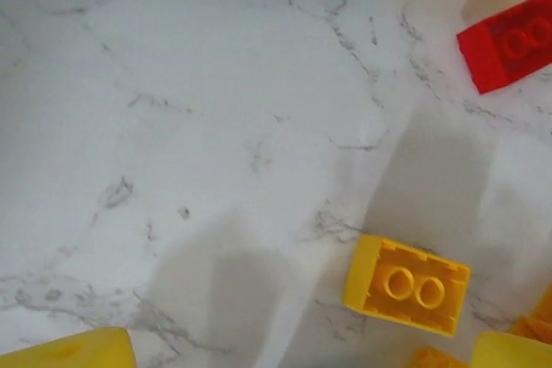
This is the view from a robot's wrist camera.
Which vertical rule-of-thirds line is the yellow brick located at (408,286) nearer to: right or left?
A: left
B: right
B

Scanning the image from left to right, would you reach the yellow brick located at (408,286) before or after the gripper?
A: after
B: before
A

